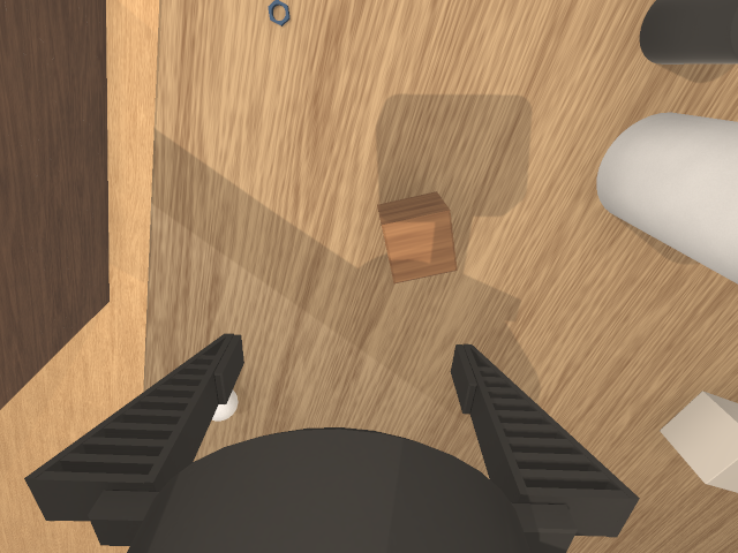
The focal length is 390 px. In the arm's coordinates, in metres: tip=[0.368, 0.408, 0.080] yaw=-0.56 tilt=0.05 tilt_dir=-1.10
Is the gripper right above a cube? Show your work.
Cube: pixel (418, 236)
Going straight down, the gripper lands at: (347, 214)
Error right in the image ~ 0.039 m
Error up in the image ~ 0.001 m
Image right, in the arm's axes = (cos(yaw), sin(yaw)) = (cos(-0.56), sin(-0.56)) = (0.847, -0.531)
Image up, in the arm's axes = (-sin(yaw), cos(yaw)) = (0.531, 0.847)
Move = error right * image right + error up * image up = 0.039 * (0.847, -0.531) + 0.001 * (0.531, 0.847) = (0.034, -0.020) m
Target = tip + move = (0.368, 0.408) + (0.034, -0.020) = (0.402, 0.388) m
Length of the move = sqrt(0.034**2 + (-0.020)**2) = 0.039 m
Lined up (within 0.02 m)? 0.039 >= 0.02, so no
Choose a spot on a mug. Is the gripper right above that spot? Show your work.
Mug: pixel (678, 186)
Going straight down, the gripper lands at: (347, 214)
Error right in the image ~ 0.158 m
Error up in the image ~ 0.042 m
Image right, in the arm's axes = (cos(yaw), sin(yaw)) = (cos(-0.56), sin(-0.56)) = (0.847, -0.531)
Image up, in the arm's axes = (-sin(yaw), cos(yaw)) = (0.531, 0.847)
Move = error right * image right + error up * image up = 0.158 * (0.847, -0.531) + 0.042 * (0.531, 0.847) = (0.156, -0.048) m
Target = tip + move = (0.368, 0.408) + (0.156, -0.048) = (0.524, 0.360) m
Length of the move = sqrt(0.156**2 + (-0.048)**2) = 0.163 m
Lined up (within 0.02 m)? 0.163 >= 0.02, so no
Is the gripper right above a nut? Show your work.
Nut: pixel (271, 12)
Going straight down, the gripper lands at: (347, 214)
Error right in the image ~ -0.041 m
Error up in the image ~ 0.105 m
Image right, in the arm's axes = (cos(yaw), sin(yaw)) = (cos(-0.56), sin(-0.56)) = (0.847, -0.531)
Image up, in the arm's axes = (-sin(yaw), cos(yaw)) = (0.531, 0.847)
Move = error right * image right + error up * image up = -0.041 * (0.847, -0.531) + 0.105 * (0.531, 0.847) = (0.021, 0.111) m
Target = tip + move = (0.368, 0.408) + (0.021, 0.111) = (0.389, 0.519) m
Length of the move = sqrt(0.021**2 + 0.111**2) = 0.113 m
Lined up (within 0.02 m)? 0.113 >= 0.02, so no
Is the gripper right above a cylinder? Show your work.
Cylinder: pixel (691, 32)
Going straight down, the gripper lands at: (347, 214)
Error right in the image ~ 0.156 m
Error up in the image ~ 0.106 m
Image right, in the arm's axes = (cos(yaw), sin(yaw)) = (cos(-0.56), sin(-0.56)) = (0.847, -0.531)
Image up, in the arm's axes = (-sin(yaw), cos(yaw)) = (0.531, 0.847)
Move = error right * image right + error up * image up = 0.156 * (0.847, -0.531) + 0.106 * (0.531, 0.847) = (0.188, 0.007) m
Target = tip + move = (0.368, 0.408) + (0.188, 0.007) = (0.556, 0.415) m
Length of the move = sqrt(0.188**2 + 0.007**2) = 0.188 m
Lined up (within 0.02 m)? 0.188 >= 0.02, so no
